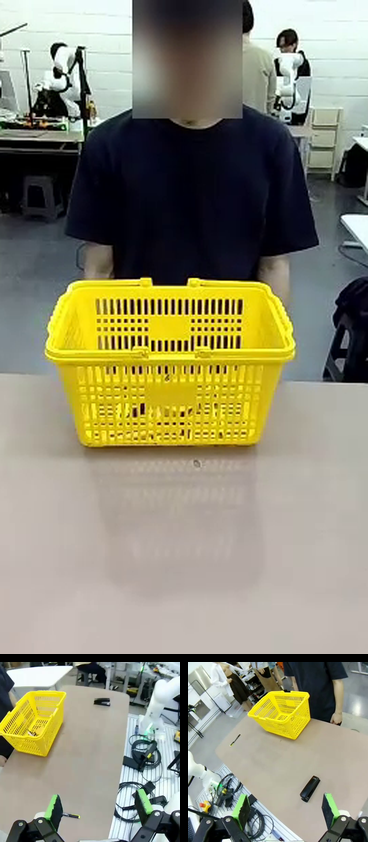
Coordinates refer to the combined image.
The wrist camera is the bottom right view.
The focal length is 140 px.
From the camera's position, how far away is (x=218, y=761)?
267.2 cm

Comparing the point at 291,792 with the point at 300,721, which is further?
the point at 300,721

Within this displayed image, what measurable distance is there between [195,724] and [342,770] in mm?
4658

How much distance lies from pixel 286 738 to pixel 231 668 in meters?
2.269

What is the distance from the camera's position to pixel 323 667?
70.8 cm

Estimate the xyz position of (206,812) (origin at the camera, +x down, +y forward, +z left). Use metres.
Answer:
(0.479, 0.917, 0.588)

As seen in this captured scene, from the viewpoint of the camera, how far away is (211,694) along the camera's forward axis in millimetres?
3943

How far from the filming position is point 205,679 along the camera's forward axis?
3592mm

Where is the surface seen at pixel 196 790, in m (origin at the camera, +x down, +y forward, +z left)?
(0.803, 2.468, 1.748)

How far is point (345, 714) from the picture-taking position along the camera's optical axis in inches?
78.21

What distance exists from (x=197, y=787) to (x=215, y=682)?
2.147 meters

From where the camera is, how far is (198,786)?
2533 millimetres

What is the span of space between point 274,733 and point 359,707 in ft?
6.083

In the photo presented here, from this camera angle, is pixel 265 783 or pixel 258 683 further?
pixel 258 683

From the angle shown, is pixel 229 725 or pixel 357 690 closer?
pixel 357 690

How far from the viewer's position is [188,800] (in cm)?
107.9

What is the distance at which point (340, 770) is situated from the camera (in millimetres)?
571
